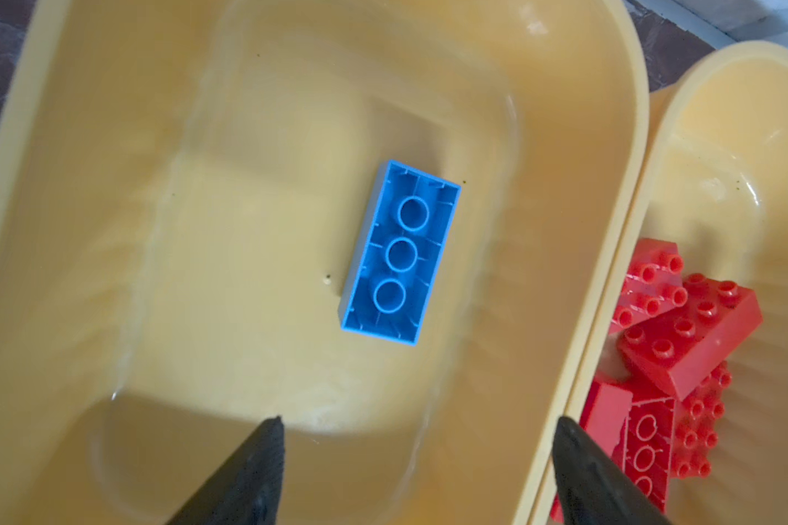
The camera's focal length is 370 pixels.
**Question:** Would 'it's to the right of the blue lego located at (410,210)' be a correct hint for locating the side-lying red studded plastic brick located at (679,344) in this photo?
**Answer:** yes

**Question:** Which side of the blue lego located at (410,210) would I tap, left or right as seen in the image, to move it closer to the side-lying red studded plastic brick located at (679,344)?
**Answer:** left

